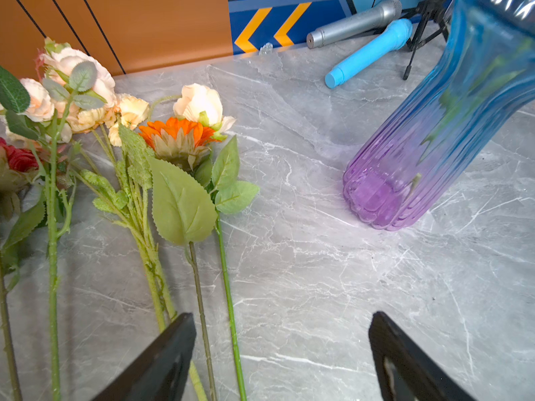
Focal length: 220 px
Which way should the camera pan to bring the vase to the middle of the frame: left or right? -> right
From the wrist camera's view, on which side of the gripper, right or left, could another object sit while sharing the vase's side? -> right
